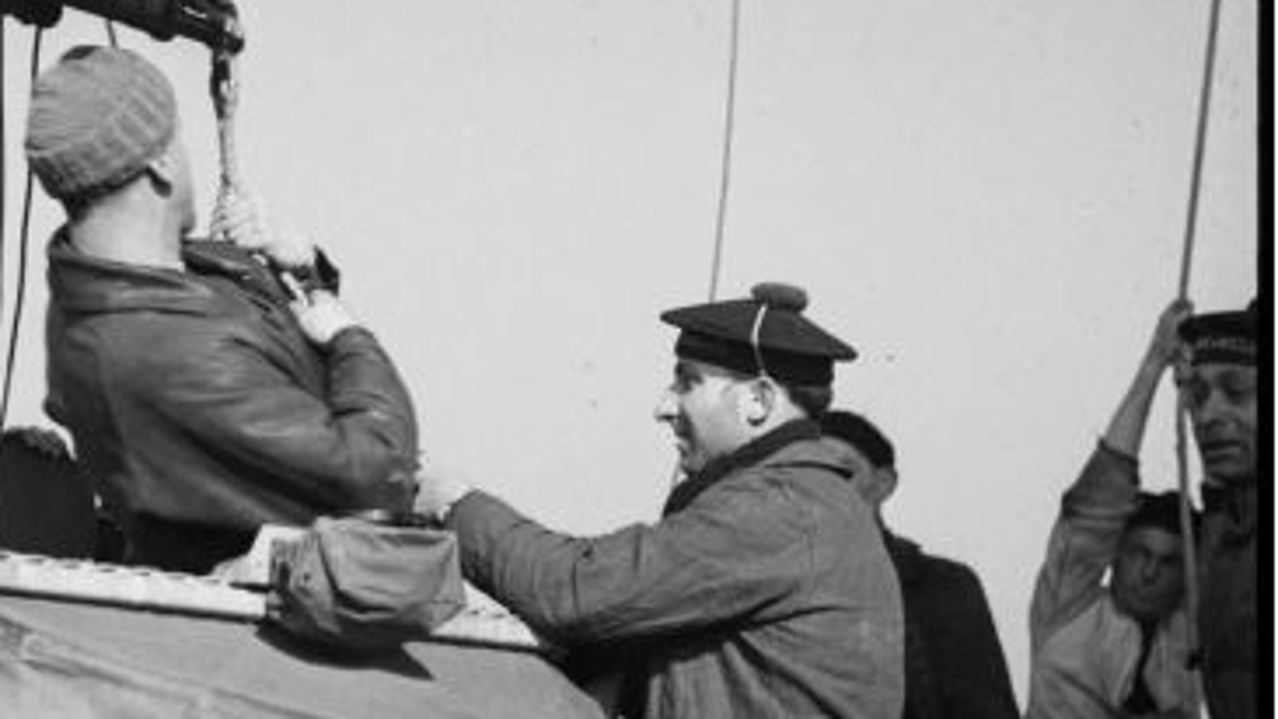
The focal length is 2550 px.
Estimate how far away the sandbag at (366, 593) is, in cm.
335.7
